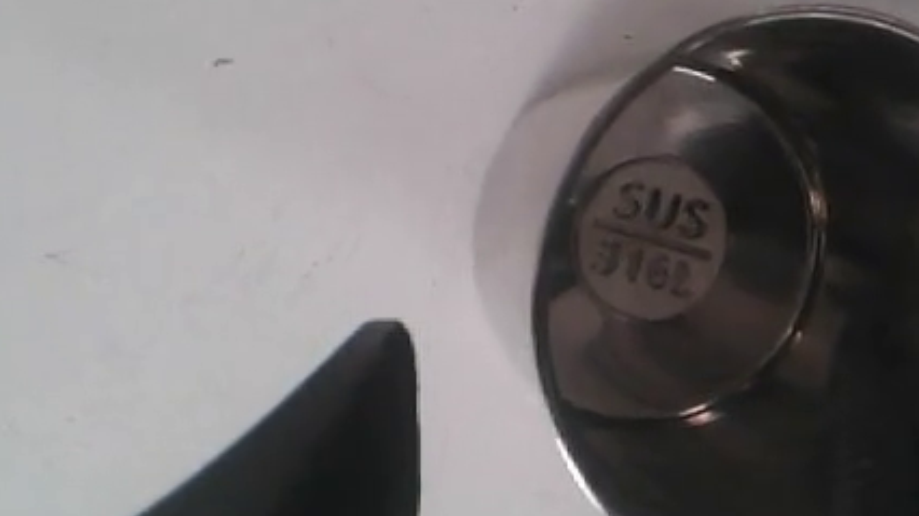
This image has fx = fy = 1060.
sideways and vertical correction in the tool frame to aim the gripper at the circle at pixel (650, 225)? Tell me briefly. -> You'd move 0.3 inches right and 1.1 inches down.
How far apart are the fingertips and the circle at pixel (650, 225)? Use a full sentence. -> The straight-line distance between the gripper tips and the circle at pixel (650, 225) is 4.1 inches.
